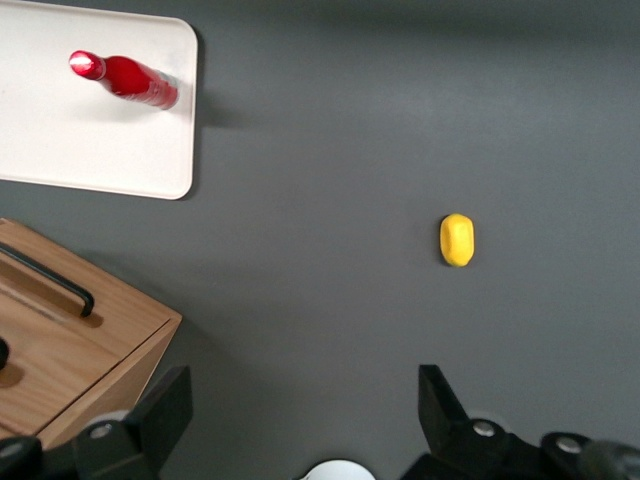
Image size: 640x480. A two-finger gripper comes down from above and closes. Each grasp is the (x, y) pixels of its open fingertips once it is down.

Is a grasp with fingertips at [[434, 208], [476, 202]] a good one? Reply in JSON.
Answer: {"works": false, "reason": "misses"}

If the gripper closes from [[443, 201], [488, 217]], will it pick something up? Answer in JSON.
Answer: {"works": false, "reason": "misses"}

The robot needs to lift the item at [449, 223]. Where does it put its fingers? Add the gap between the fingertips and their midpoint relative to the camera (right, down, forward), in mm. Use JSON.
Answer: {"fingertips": [[434, 239], [475, 237]], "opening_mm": 63, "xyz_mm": [203, -3, 600]}

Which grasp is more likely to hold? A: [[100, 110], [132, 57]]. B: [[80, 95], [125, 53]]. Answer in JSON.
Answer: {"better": "B", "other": "slips"}

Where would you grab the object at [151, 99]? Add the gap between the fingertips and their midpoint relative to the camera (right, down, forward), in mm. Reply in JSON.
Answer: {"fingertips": [[90, 96], [119, 50]], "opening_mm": 64, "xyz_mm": [-252, -191, 438]}

